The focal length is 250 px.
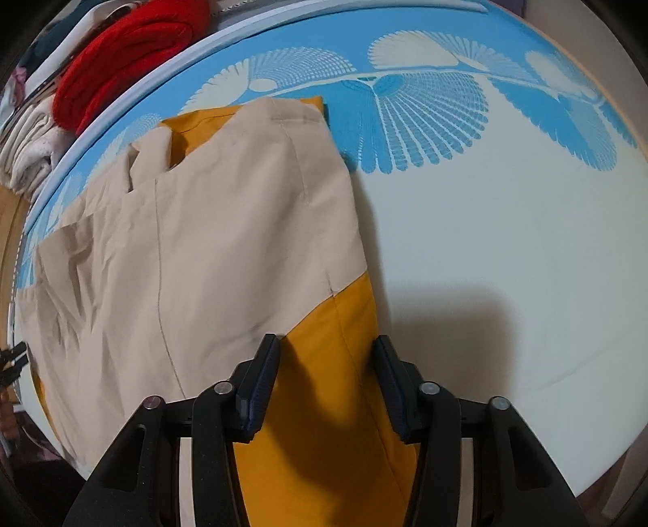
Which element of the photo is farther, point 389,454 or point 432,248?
point 432,248

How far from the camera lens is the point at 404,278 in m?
0.16

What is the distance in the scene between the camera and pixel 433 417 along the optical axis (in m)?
0.06

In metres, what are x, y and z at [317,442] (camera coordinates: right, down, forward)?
(-0.004, 0.084, 0.105)

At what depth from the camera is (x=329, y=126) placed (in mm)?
206

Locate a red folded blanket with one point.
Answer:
(122,48)

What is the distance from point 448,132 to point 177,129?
0.972 feet

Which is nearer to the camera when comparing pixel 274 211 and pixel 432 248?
pixel 274 211

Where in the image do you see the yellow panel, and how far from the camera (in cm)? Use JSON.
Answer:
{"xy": [324, 405], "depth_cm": 10.9}

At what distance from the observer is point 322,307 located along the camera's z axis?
124 mm

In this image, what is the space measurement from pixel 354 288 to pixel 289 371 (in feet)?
0.18

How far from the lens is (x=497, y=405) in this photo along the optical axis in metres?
0.06

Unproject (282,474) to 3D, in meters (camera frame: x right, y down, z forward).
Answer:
(-0.024, 0.110, 0.103)

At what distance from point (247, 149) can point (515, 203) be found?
21.2cm

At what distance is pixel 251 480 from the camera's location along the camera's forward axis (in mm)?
105

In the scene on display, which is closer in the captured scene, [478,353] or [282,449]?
[282,449]

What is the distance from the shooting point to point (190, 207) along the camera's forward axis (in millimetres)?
153

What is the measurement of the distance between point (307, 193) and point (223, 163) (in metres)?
0.07

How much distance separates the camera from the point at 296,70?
0.25 m
